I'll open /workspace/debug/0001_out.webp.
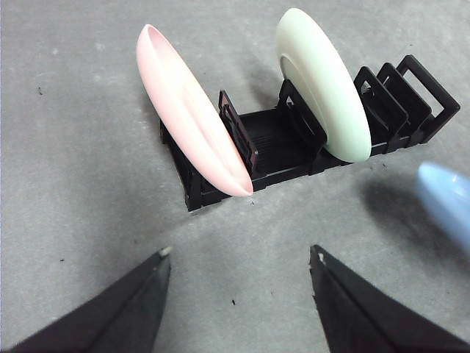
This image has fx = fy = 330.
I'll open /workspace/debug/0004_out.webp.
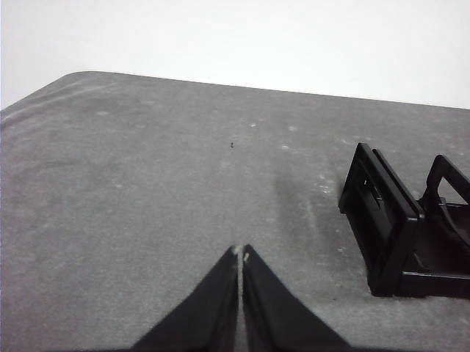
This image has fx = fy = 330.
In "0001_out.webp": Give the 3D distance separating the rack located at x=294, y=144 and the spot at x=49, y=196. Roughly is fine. ~12 inches
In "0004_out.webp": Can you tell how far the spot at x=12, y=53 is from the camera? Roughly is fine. ~27 inches
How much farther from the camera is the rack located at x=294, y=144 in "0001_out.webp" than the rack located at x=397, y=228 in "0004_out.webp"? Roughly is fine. 9 inches
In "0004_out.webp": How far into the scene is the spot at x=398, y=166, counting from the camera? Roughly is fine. ~18 inches
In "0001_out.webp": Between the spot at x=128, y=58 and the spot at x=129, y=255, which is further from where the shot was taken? the spot at x=128, y=58
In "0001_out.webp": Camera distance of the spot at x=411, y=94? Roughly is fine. ~18 inches
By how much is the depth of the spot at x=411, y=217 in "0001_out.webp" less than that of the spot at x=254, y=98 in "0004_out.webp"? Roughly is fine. 8 inches
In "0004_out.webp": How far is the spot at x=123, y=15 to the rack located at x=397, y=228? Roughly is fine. ~25 inches
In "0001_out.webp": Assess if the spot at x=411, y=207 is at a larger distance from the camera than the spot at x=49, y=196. yes
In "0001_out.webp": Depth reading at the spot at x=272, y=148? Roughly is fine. ~18 inches
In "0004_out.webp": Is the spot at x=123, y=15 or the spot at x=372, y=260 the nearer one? the spot at x=372, y=260
